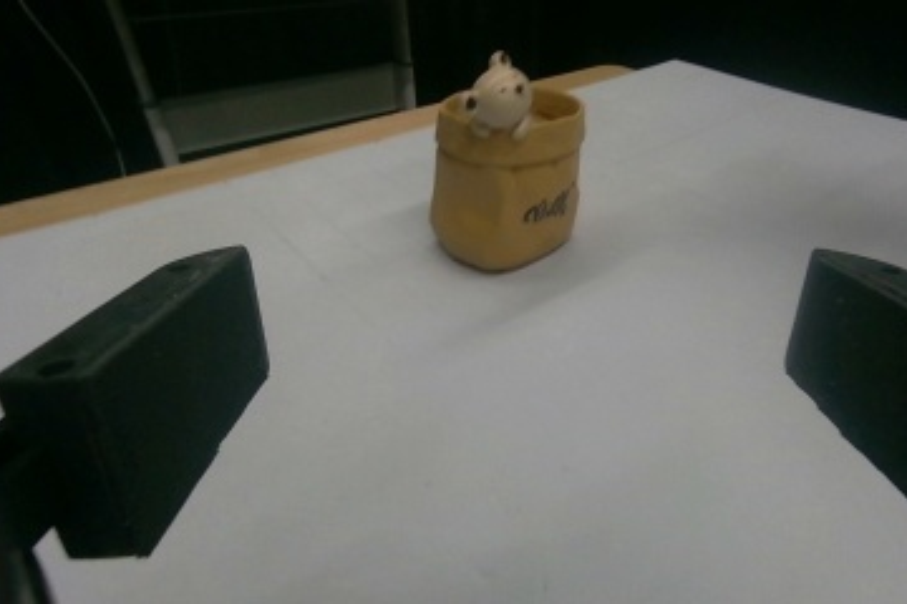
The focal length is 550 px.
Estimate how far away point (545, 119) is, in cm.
31.0
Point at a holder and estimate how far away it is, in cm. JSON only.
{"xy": [507, 190], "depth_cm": 26.6}
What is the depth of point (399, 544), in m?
0.173
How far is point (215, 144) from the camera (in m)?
1.559
